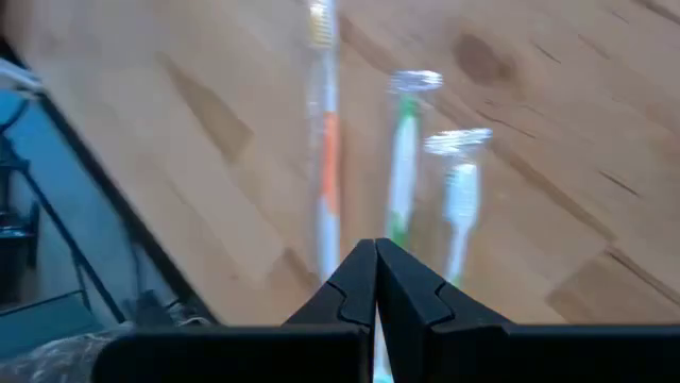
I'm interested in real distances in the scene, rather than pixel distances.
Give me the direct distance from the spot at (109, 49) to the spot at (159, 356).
35.1 cm
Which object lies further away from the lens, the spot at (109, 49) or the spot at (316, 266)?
the spot at (109, 49)
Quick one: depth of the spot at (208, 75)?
24.8 cm
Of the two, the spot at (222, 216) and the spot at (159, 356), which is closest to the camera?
the spot at (159, 356)
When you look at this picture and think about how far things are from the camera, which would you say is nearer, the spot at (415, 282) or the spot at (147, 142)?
the spot at (415, 282)
